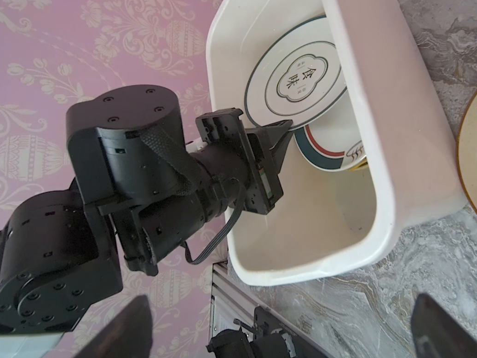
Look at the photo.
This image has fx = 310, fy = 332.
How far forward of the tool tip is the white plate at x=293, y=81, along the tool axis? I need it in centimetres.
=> 35.0
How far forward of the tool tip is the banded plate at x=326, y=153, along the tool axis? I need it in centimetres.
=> 30.8
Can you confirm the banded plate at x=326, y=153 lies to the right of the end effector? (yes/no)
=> Yes
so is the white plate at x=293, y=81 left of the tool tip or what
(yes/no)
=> No
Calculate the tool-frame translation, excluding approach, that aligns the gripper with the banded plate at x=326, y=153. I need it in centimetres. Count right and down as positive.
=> [6.9, 12.5]
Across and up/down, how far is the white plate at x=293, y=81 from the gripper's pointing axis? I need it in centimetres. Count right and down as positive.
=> [2.4, 4.3]
